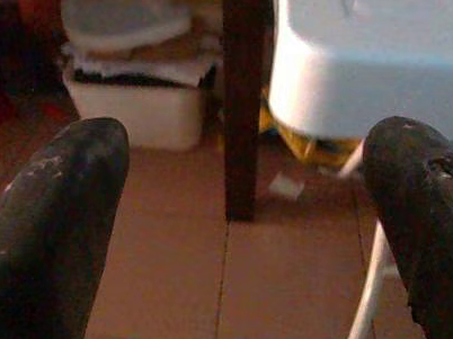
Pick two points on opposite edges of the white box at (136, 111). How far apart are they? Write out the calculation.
Real size ≈ 29.1 cm
Edges: (74, 100), (201, 123)
Apparent size = √((201 - 74)² + (123 - 100)²) = 129 px
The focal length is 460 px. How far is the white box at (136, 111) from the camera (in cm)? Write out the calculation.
Distance = focal length · real size / apparent size = 460 · 29.1 / 129 = 103.8 cm
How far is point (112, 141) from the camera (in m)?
0.091
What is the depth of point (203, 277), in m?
0.868
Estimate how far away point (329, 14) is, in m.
0.199
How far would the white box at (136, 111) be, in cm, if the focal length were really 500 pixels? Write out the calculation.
Distance = focal length · real size / apparent size = 500 · 29.1 / 129 = 112.8 cm
